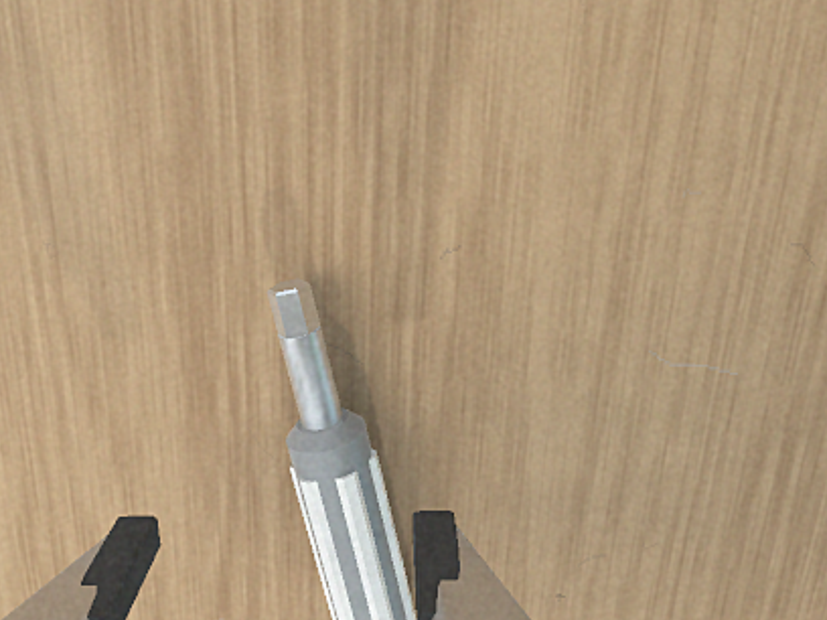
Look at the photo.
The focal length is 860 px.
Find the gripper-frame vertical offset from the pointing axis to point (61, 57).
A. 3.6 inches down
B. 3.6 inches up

B

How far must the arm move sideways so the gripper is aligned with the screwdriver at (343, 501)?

0.5 inches right

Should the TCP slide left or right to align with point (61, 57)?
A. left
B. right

A

